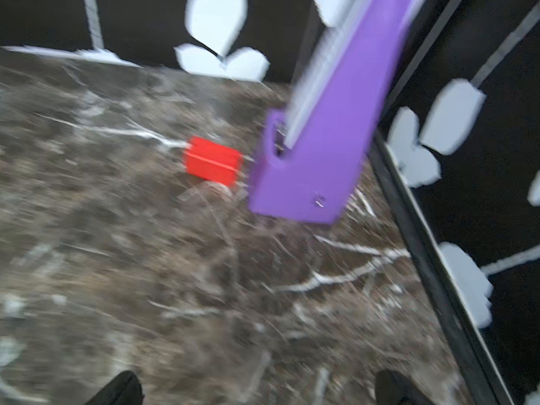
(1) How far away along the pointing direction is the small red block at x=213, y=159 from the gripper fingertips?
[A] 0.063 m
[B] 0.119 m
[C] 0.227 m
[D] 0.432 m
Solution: C
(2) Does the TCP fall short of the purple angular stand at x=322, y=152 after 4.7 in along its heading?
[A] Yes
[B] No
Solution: A
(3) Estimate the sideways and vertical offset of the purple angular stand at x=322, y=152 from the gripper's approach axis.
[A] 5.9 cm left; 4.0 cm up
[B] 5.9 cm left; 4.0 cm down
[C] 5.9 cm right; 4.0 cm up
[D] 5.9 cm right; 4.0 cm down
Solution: C
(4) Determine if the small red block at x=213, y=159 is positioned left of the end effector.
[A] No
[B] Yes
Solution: B
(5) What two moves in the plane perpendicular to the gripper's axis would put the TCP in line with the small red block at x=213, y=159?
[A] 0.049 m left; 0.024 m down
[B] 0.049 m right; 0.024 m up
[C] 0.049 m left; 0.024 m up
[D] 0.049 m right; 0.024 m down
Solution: C
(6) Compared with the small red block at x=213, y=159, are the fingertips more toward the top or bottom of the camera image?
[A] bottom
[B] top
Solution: A
